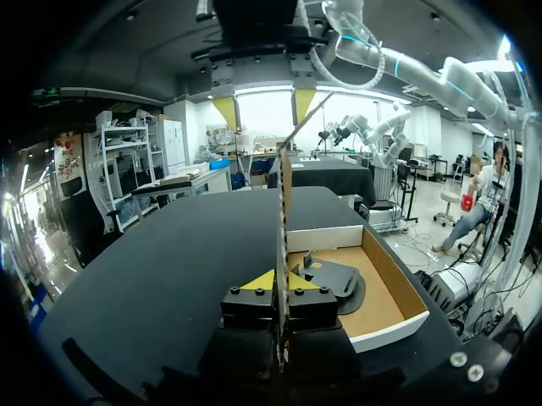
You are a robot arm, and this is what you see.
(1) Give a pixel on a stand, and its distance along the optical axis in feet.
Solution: (334, 280), 0.7 feet
